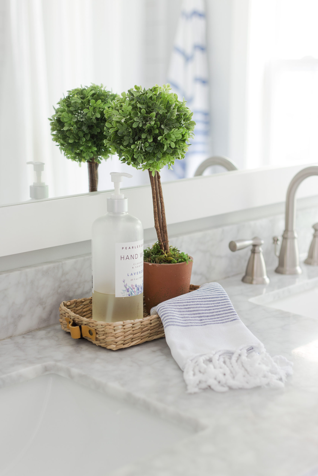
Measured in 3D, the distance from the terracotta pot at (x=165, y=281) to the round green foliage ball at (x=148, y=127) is 0.25 m.
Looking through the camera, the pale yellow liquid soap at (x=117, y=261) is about 1.08 m away.
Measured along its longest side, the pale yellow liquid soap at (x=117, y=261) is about 0.22 m.
